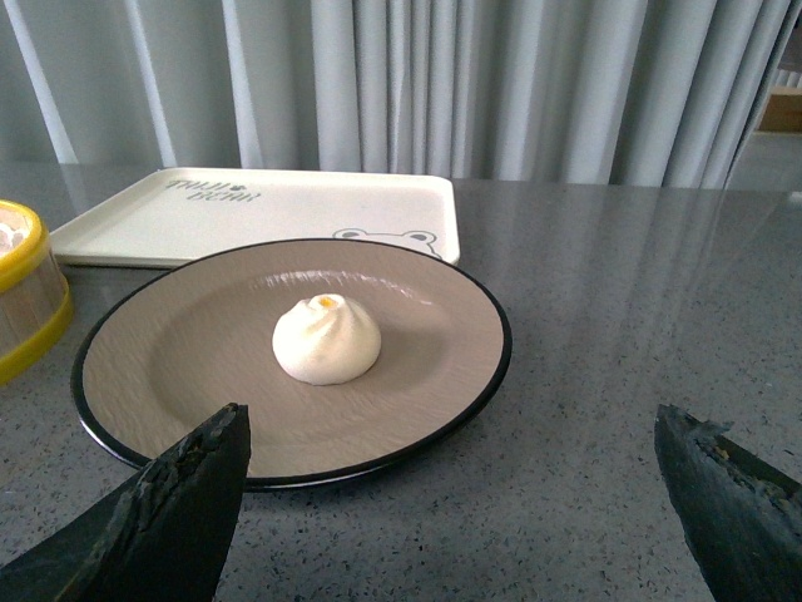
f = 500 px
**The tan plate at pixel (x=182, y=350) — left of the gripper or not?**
Yes

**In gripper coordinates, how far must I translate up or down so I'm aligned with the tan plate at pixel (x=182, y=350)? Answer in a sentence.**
For the arm to point straight at the tan plate at pixel (x=182, y=350), its up/down shift in the gripper's frame is 9.1 cm down.

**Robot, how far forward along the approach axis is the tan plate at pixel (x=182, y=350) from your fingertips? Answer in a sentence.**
The forward distance from the fingertips along the gripper's axis to the tan plate at pixel (x=182, y=350) is 15.3 cm.

